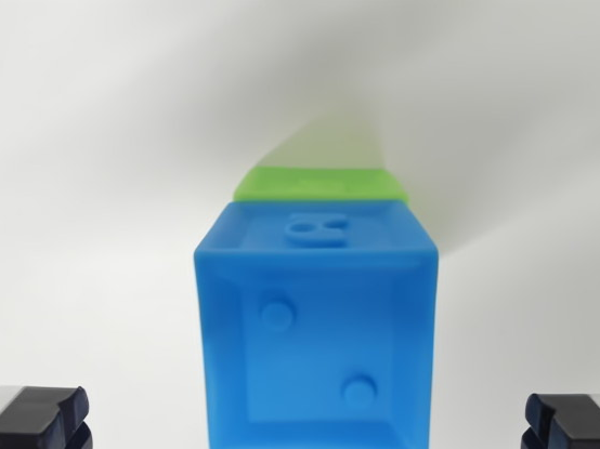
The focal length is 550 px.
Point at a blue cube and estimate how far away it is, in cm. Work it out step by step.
Pixel: (317, 290)
Endpoints: (201, 329), (432, 329)
Size in the image = 432 - 201 = 231 px
Actual size ≈ 5.2 cm
Depth = focal length × actual size / size in the image = 550 × 5.2 / 231 = 12.4 cm
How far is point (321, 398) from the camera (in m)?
0.133
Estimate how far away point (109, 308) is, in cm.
23.7
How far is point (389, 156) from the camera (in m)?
0.216
